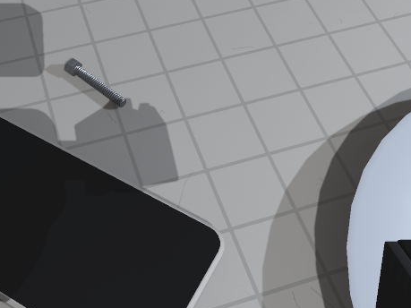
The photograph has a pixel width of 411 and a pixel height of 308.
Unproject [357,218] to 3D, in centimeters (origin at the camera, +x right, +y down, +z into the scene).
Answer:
(6.2, 2.6, 25.0)

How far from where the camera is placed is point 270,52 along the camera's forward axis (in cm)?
32.4

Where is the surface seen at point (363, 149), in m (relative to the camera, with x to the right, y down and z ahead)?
(0.076, -0.002, 0.294)

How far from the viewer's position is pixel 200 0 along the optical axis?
1.122 ft

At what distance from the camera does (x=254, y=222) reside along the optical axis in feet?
0.884

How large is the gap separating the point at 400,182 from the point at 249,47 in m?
0.109

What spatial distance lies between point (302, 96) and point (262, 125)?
2.9cm

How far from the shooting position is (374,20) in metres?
0.342

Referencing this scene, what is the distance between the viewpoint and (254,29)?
1.091 feet

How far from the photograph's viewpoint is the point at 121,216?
25.7cm

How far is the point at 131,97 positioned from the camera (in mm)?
301

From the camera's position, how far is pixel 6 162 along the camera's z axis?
26.7 centimetres

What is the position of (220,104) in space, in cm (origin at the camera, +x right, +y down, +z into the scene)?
(0.8, -2.5, 30.3)

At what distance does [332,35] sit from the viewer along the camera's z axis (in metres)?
0.333
